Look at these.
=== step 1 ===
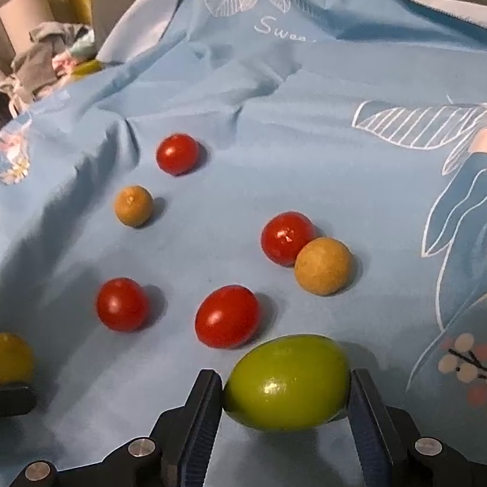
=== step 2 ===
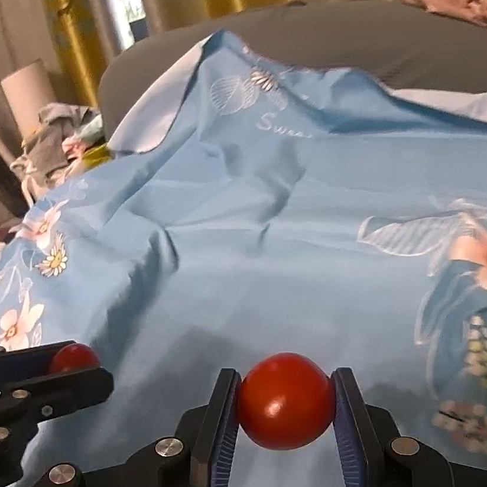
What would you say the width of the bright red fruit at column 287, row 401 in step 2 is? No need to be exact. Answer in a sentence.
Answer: A gripper closing on the bright red fruit at column 287, row 401 in step 2 needs an opening of about 3 cm.
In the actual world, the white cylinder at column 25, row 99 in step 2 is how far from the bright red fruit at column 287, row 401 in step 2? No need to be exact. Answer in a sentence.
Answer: The vector from the white cylinder at column 25, row 99 in step 2 to the bright red fruit at column 287, row 401 in step 2 has a length of 124 cm.
